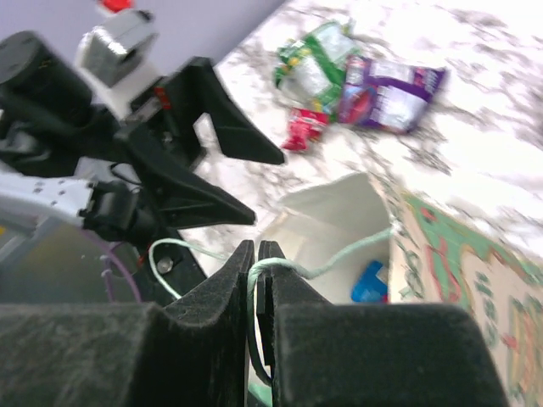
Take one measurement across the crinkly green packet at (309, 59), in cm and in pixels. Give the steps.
True span ≈ 12.4 cm
Edge pixels: (279, 48), (344, 73)
Apparent span = √((344 − 279)² + (73 − 48)²) = 70 px
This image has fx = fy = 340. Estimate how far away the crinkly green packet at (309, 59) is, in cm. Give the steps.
Distance = focal length × true span ÷ apparent span = 340 × 12.4 ÷ 70 = 60.2 cm
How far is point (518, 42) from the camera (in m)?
0.508
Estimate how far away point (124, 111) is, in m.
0.257
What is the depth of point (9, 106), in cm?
25.5
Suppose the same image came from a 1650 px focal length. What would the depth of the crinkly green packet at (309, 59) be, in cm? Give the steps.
Distance = focal length × true span ÷ apparent span = 1650 × 12.4 ÷ 70 = 292.3 cm
